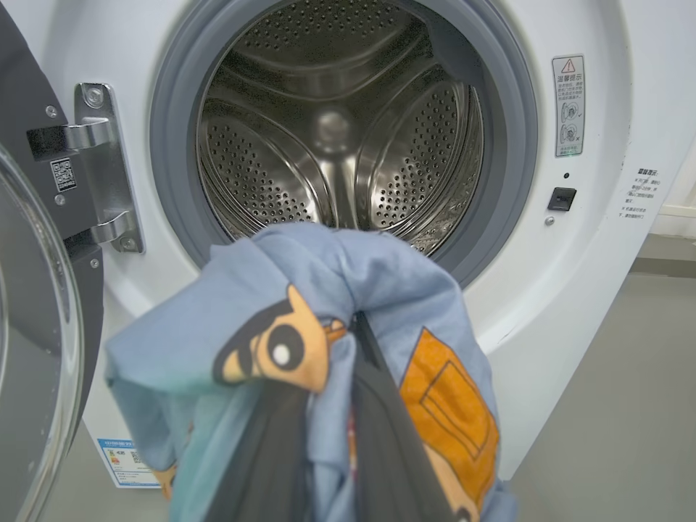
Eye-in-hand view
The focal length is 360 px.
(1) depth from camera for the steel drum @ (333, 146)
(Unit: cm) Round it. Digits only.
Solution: 59
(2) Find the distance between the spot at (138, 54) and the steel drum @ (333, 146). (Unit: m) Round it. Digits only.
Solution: 0.38
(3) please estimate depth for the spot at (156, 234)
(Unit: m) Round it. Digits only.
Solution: 0.30
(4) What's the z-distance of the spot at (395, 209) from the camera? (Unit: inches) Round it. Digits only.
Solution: 25
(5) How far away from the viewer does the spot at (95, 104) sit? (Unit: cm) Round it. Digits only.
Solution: 24
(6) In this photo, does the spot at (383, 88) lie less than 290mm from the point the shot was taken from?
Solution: No.
